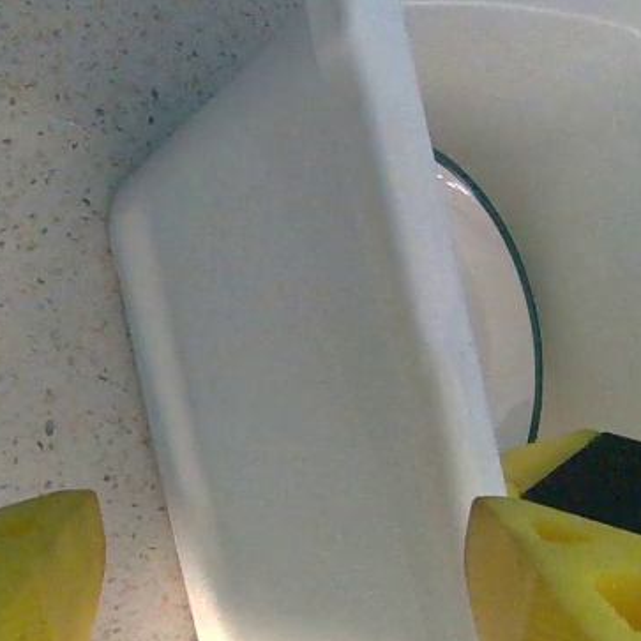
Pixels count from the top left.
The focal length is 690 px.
[request] Which way and how far, on each of its three axes, should the hand travel to reach the plastic bin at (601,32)?
a) left: 5 inches / down: 2 inches / forward: 8 inches b) left: 5 inches / up: 2 inches / forward: 8 inches c) right: 5 inches / up: 2 inches / forward: 8 inches d) right: 5 inches / down: 2 inches / forward: 8 inches
[reply] c
